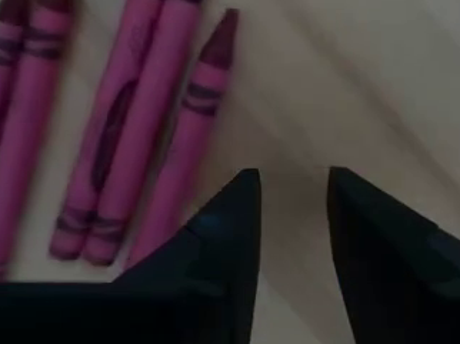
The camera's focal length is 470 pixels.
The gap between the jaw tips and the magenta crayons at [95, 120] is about 5 centimeters.
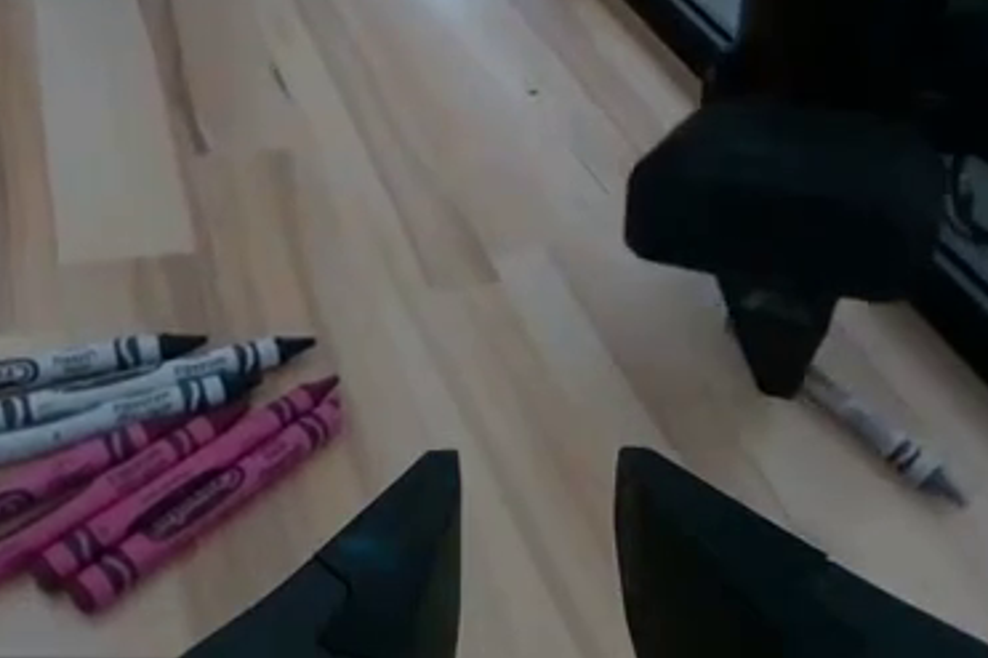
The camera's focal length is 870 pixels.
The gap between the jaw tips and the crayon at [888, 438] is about 21 centimeters.
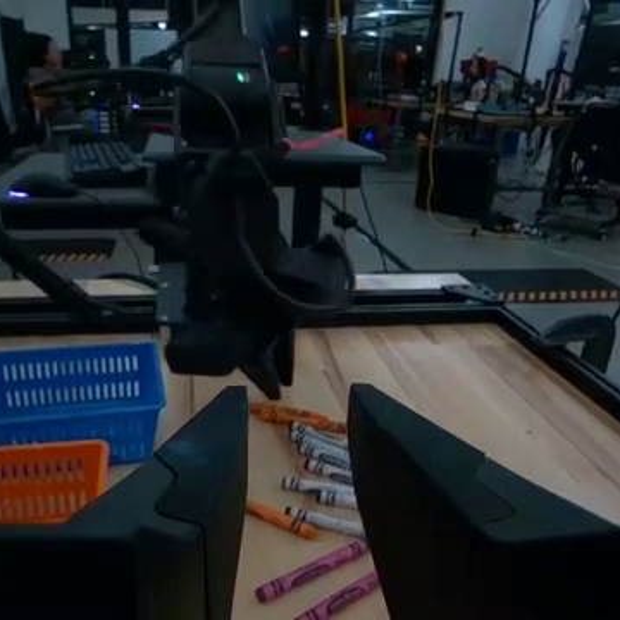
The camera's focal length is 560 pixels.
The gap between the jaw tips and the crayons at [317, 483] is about 33 centimeters.
